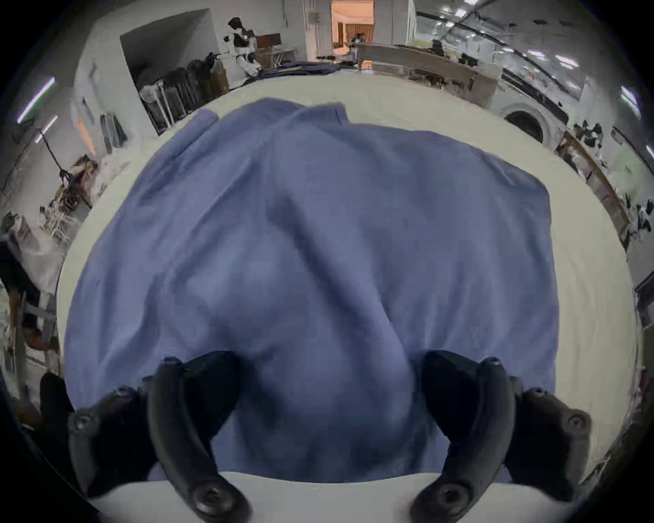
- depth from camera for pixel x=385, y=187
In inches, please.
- About 5.4 in.
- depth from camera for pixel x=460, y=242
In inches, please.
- About 4.7 in.
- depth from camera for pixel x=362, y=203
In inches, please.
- About 5.2 in.
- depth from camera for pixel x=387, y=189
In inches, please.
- About 5.4 in.
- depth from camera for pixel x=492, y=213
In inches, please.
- About 4.9 in.
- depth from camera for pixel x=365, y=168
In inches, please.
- About 5.7 in.
